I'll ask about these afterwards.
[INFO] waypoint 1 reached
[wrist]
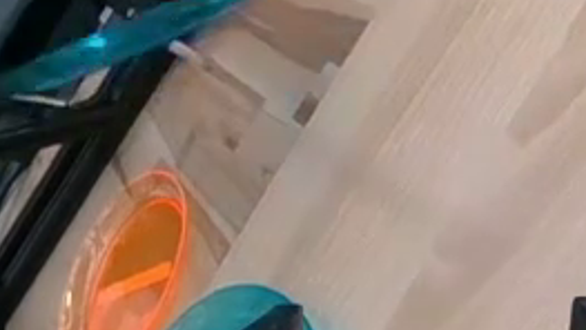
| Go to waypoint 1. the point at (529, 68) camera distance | 27.7 cm |
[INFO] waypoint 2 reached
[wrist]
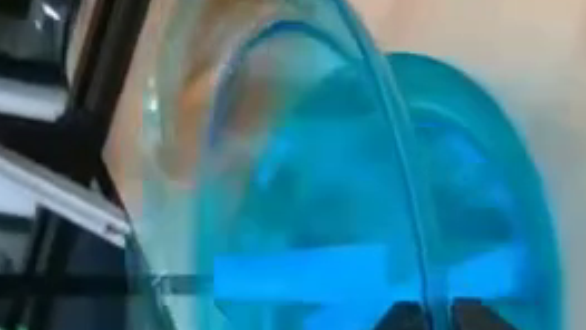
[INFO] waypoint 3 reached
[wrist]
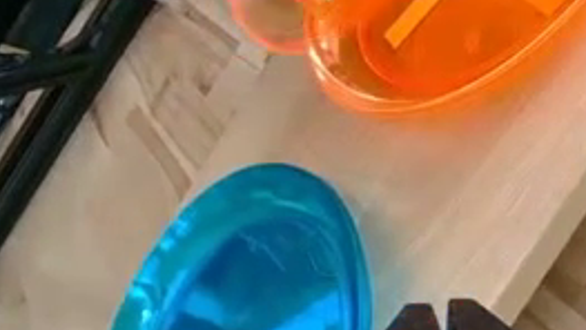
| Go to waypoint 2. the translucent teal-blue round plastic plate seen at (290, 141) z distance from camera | 18.1 cm |
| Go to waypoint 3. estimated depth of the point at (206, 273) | 31.4 cm |
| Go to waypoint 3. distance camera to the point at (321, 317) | 25.3 cm |
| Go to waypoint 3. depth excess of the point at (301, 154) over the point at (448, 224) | 7.9 cm |
